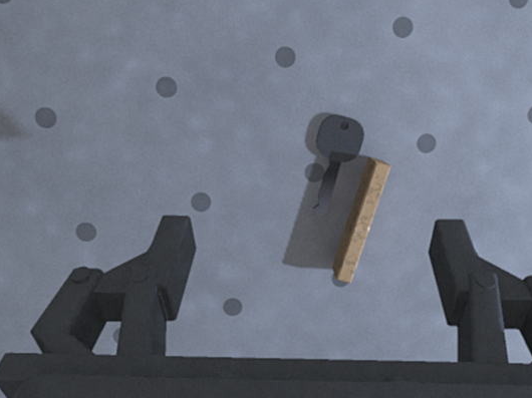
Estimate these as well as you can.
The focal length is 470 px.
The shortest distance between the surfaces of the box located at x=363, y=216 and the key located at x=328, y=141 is 0.6 cm.
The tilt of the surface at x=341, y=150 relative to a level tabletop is 0°.
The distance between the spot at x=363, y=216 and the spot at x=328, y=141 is 3.8 cm.
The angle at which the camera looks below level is 75°.
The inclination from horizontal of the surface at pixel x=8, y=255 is 0°.
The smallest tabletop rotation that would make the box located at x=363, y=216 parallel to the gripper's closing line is 73°.
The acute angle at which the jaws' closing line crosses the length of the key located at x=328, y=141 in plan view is 75°.
